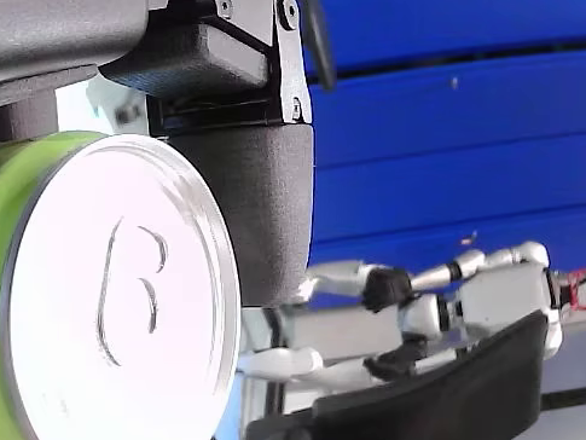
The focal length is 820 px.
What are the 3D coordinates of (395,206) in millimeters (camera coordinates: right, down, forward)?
(432, -62, 3405)

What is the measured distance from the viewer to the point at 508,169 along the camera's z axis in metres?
3.21

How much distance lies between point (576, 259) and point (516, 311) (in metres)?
1.56

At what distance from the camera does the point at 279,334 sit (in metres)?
3.37

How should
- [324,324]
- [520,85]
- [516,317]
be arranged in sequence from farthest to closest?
[324,324]
[520,85]
[516,317]

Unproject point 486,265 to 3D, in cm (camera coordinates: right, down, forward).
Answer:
(57.4, 12.6, 234.5)

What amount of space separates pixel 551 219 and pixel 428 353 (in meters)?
1.41

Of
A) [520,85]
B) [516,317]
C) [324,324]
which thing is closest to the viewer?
[516,317]

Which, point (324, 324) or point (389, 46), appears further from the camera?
point (324, 324)

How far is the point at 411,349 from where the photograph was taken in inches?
90.29

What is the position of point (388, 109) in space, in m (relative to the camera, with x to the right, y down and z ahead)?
(0.359, -0.414, 2.991)

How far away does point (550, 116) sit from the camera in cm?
296.7

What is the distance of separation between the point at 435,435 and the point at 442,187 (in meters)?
1.84

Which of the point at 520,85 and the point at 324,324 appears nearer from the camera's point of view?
the point at 520,85

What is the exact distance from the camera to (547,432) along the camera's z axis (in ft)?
10.69

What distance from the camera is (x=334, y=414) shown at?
1509 millimetres

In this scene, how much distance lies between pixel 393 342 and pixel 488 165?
0.98 metres

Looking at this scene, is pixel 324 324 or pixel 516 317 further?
pixel 324 324

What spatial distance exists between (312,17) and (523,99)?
1.12 metres

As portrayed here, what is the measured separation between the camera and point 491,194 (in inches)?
130.61

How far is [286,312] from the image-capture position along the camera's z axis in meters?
3.80

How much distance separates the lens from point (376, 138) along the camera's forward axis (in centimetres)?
310.8

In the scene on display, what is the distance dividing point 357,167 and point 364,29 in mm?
680
